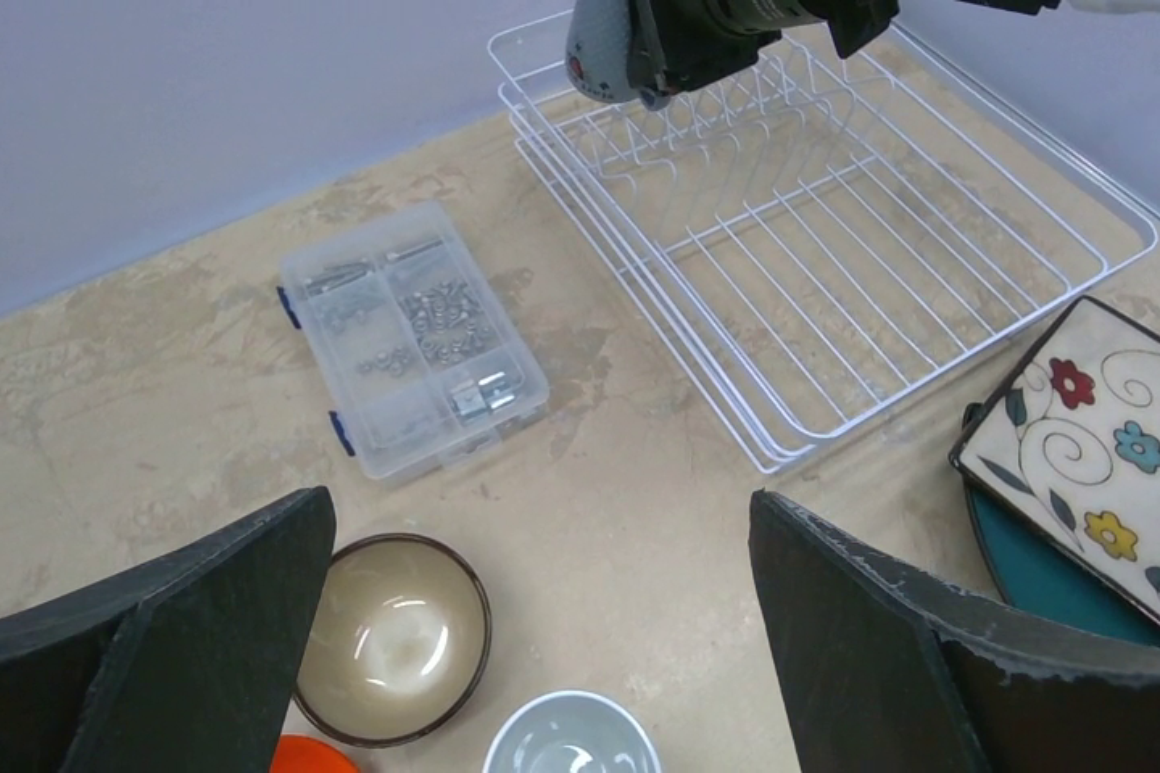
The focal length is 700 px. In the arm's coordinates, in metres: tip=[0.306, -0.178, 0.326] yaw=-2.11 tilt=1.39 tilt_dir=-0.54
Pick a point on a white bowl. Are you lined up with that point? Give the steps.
White bowl: pixel (571, 733)
Going straight down, the gripper lands at: (560, 706)
Offset right in the picture ≈ 0.007 m
Offset up in the picture ≈ -0.021 m
Picture right, in the arm's axes = (cos(yaw), sin(yaw)) = (cos(-2.11), sin(-2.11)) = (-0.513, -0.858)
Picture up, in the arm's axes = (-sin(yaw), cos(yaw)) = (0.858, -0.513)
Move = offset right × picture right + offset up × picture up = 0.007 × (-0.513, -0.858) + (-0.021) × (0.858, -0.513) = (-0.022, 0.005) m
New position = tip + move = (0.306, -0.178) + (-0.022, 0.005) = (0.284, -0.173) m
Length of the move = √((-0.022)² + 0.005²) = 0.023 m
Lined up (within 0.02 m)? 0.023 ≥ 0.02, so no
